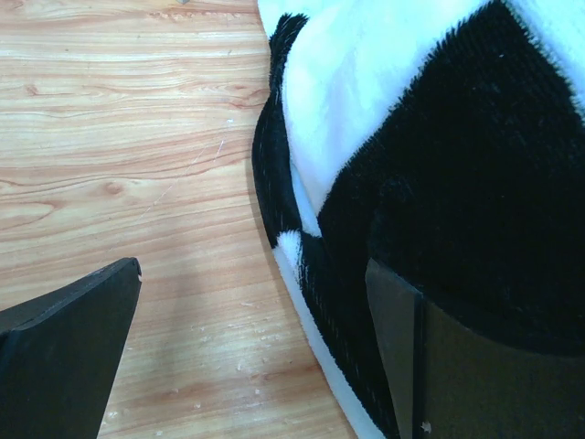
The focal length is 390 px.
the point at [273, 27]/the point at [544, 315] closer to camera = The point at [544, 315].
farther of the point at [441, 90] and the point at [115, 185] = The point at [115, 185].
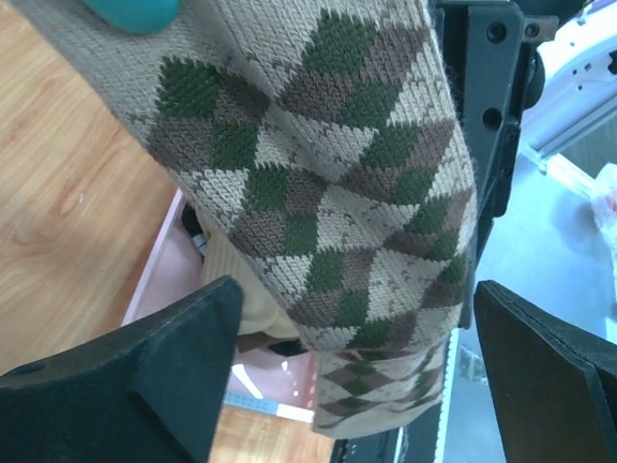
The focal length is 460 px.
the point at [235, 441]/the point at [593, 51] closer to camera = The point at [593, 51].
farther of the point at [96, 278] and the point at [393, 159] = The point at [96, 278].
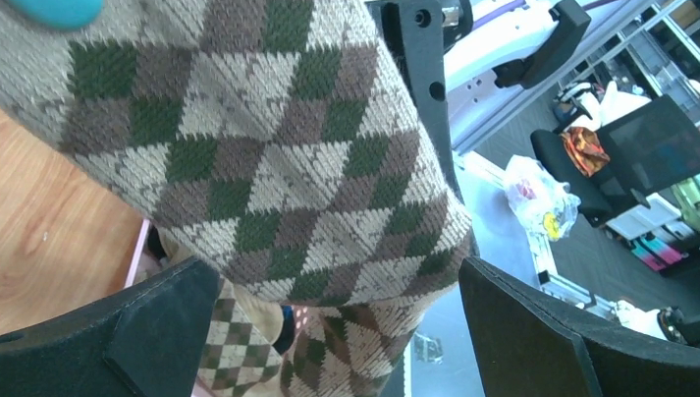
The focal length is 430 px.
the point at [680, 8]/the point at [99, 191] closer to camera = The point at [99, 191].
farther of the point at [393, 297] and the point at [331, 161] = The point at [393, 297].
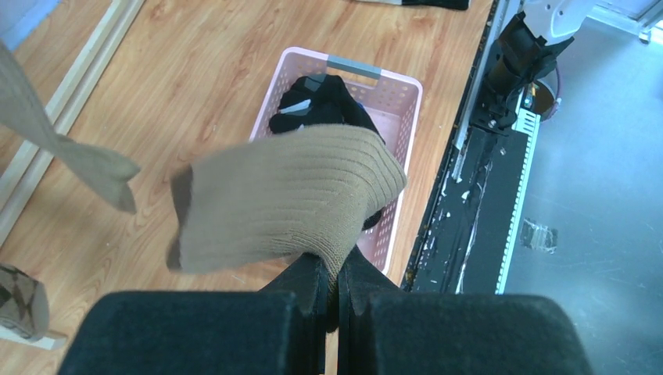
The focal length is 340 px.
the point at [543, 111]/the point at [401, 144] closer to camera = The point at [401, 144].
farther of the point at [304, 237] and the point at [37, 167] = The point at [37, 167].
